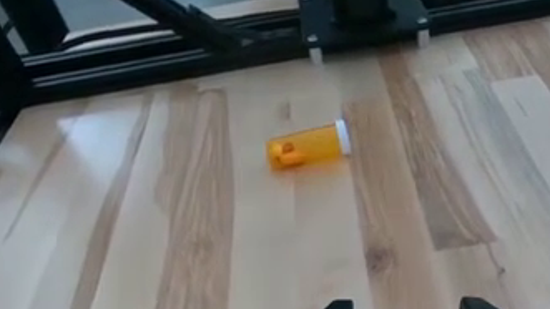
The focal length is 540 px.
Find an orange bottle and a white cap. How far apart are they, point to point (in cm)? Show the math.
Orange bottle: at (313, 145), depth ≈ 41.3 cm
White cap: at (339, 125), depth ≈ 41.1 cm
Gap across the image ≈ 2.5 cm
Depth gap = 41.3 − 41.1 = 0.2 cm
Straight-line distance = √(gap across the image² + depth gap²) = √(2.5² + 0.2²) = 2.5 cm
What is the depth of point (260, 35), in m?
0.544
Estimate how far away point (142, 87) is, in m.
0.554
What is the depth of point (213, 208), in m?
0.399
